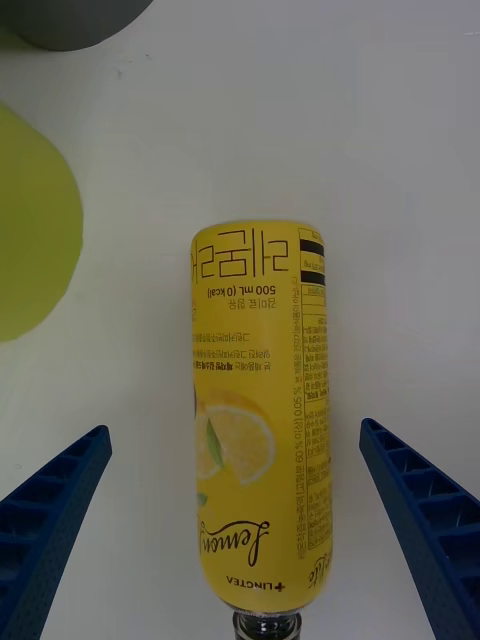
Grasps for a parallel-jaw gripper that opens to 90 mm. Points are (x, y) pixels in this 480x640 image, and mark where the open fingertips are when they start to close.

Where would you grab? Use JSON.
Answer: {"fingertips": [[185, 405], [354, 410]]}

